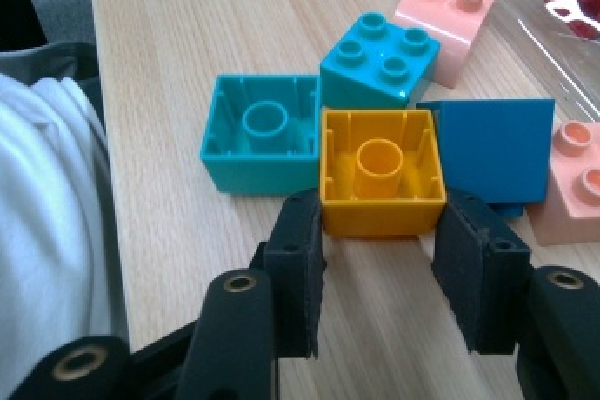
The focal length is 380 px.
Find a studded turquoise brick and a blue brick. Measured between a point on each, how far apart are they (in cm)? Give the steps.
Studded turquoise brick: at (378, 58), depth ~ 12.7 cm
Blue brick: at (494, 150), depth ~ 8.8 cm
Difference across the image ~ 4.3 cm
Depth difference = 12.7 - 8.8 = 3.9 cm
Straight-line distance = sqrt(difference across the image**2 + depth difference**2) = sqrt(4.3**2 + 3.9**2) = 5.8 cm
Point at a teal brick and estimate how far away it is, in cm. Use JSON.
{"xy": [261, 133], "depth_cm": 11.0}
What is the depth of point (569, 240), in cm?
11.1
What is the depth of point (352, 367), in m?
0.097
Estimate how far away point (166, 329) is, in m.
0.101
